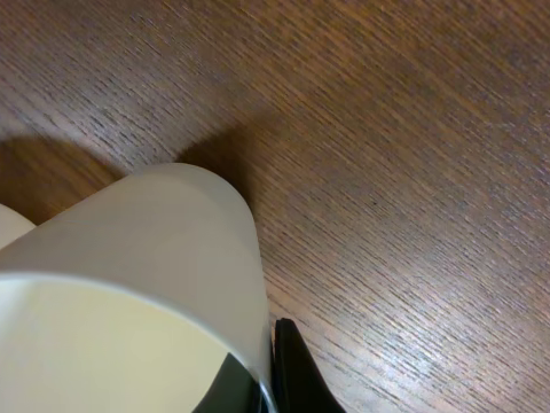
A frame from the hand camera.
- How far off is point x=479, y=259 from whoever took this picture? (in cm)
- Estimated at 13.4 cm.
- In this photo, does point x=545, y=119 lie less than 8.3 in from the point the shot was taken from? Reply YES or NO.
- YES
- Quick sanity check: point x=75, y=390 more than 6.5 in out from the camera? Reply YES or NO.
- NO
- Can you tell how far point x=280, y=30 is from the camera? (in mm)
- 116 mm, roughly.
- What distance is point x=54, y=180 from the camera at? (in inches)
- Depth: 6.3 in.
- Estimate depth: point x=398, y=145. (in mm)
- The depth is 123 mm.
